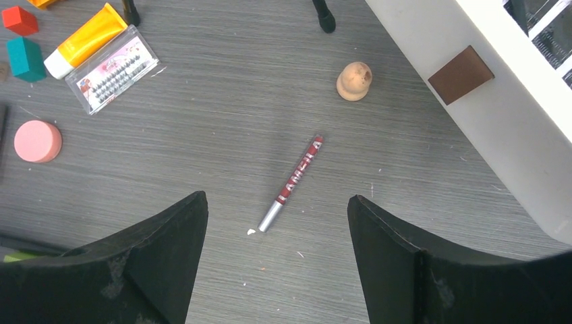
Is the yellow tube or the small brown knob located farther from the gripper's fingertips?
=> yellow tube
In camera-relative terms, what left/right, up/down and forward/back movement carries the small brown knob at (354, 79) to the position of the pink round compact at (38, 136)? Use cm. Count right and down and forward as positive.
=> (-39, +5, +7)
